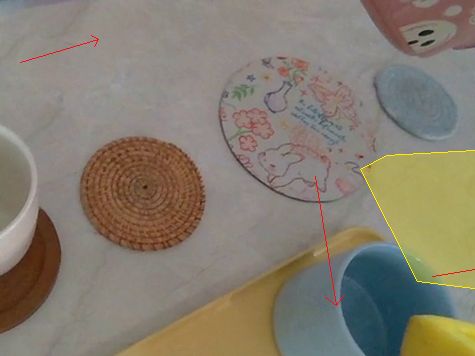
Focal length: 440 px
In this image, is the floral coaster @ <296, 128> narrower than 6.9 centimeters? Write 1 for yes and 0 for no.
0
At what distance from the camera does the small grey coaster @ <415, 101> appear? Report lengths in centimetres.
51.1 centimeters
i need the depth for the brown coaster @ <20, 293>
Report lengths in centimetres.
30.7 centimeters
